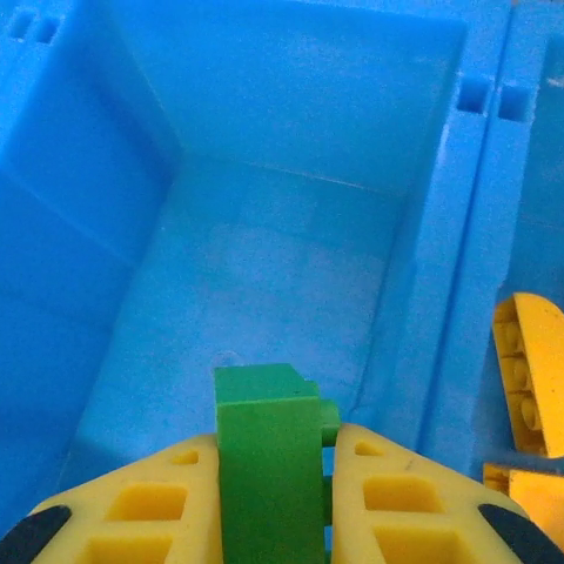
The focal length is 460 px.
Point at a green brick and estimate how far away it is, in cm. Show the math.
Position in the image: (264, 423)
Opposite edges: (219, 464), (322, 464)
Size in pixels = 322 - 219 = 103 px
True size ≈ 1.8 cm
Depth = focal length × true size / size in pixels = 460 × 1.8 / 103 = 8.0 cm
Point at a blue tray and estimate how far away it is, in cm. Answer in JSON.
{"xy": [478, 212], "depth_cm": 12.0}
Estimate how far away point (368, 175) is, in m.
0.225
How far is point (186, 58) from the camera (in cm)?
18.3
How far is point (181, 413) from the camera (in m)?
0.222
